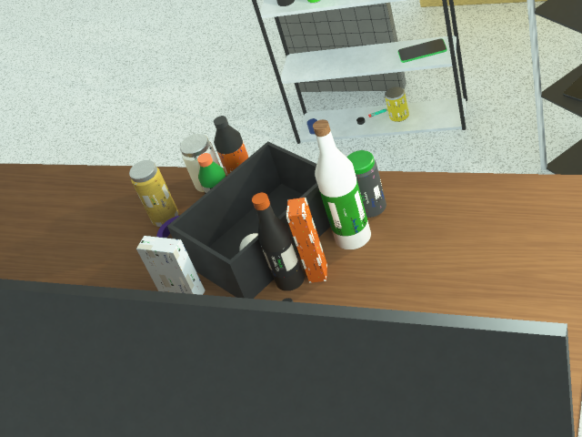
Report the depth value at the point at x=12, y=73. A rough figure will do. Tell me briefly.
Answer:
The camera depth at the point at x=12, y=73 is 4.3 m.
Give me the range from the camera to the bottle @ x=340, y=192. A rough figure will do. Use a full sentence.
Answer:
Along the camera's viewing axis, the bottle @ x=340, y=192 is 1.8 m out.
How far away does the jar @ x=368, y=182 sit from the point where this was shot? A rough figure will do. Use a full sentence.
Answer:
The distance between the lens and the jar @ x=368, y=182 is 1.9 m.
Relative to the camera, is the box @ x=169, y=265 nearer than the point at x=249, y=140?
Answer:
yes
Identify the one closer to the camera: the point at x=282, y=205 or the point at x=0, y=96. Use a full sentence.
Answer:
Out of the point at x=282, y=205 and the point at x=0, y=96, closest to the camera is the point at x=282, y=205.
